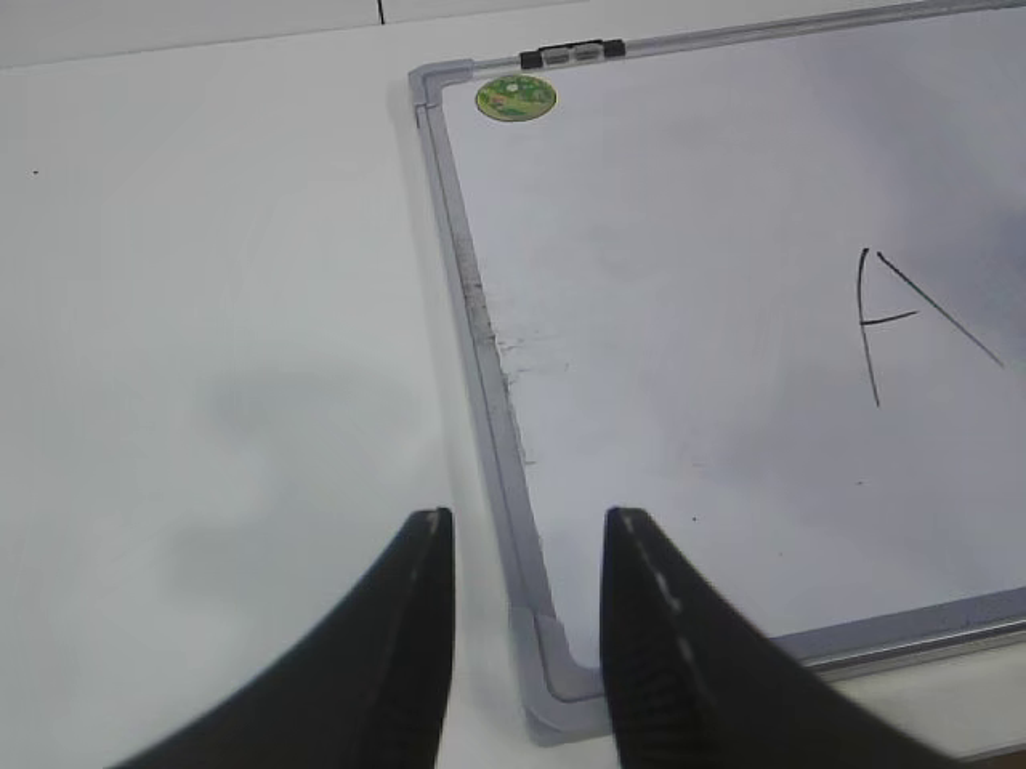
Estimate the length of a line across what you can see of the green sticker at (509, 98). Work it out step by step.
True size ~ 5.3 cm
Edge pixels: (476, 98), (555, 98)
Size in the image = 555 - 476 = 79 px
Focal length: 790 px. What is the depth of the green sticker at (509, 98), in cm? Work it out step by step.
Distance from the camera = focal length * true size / size in the image = 790 * 5.3 / 79 = 53.0 cm
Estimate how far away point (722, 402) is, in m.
0.366
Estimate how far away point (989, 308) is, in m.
0.398
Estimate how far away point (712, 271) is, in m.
0.420
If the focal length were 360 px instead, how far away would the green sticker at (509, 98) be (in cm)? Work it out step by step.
Distance from the camera = focal length * true size / size in the image = 360 * 5.3 / 79 = 24.2 cm
